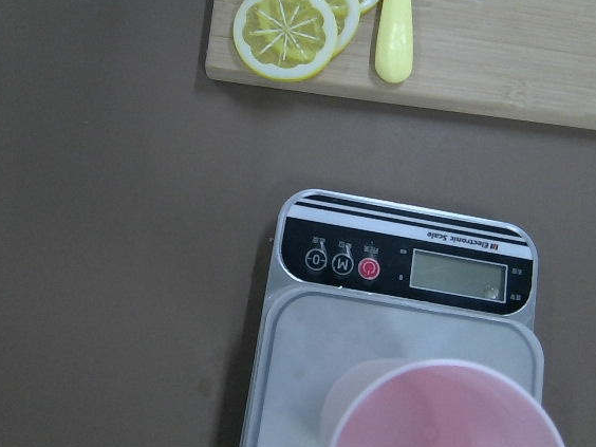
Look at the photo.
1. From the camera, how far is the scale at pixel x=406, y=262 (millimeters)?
268mm
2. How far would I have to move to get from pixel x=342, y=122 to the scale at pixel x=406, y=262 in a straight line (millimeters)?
94mm
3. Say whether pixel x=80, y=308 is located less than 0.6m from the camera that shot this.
Yes
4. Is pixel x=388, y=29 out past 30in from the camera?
No
